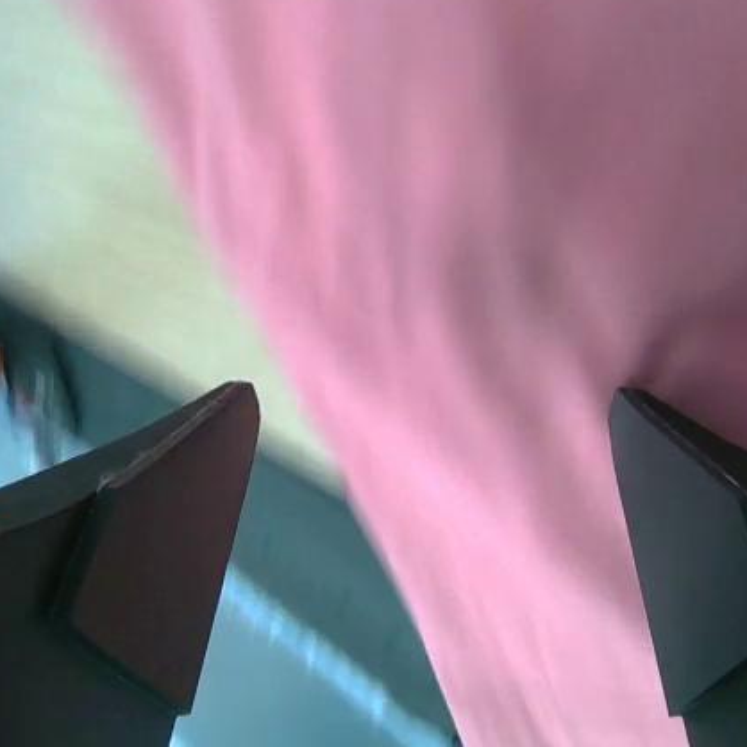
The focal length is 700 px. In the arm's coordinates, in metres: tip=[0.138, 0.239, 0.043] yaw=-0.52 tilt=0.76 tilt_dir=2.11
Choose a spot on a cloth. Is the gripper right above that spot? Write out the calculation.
Cloth: pixel (520, 152)
Where the gripper would land: (512, 342)
Error right in the image ≈ 0.000 m
Error up in the image ≈ 0.047 m
Image right, in the arm's axes = (cos(yaw), sin(yaw)) = (cos(-0.52), sin(-0.52)) = (0.868, -0.497)
Image up, in the arm's axes = (-sin(yaw), cos(yaw)) = (0.497, 0.868)
Move = error right * image right + error up * image up = 0.000 * (0.868, -0.497) + 0.047 * (0.497, 0.868) = (0.023, 0.041) m
Goal = tip + move = (0.138, 0.239) + (0.023, 0.041) = (0.161, 0.280) m
Length of the move = sqrt(0.023^2 + 0.041^2) = 0.047 m
Lined up (within 0.02 m)? 0.047 >= 0.02, so no
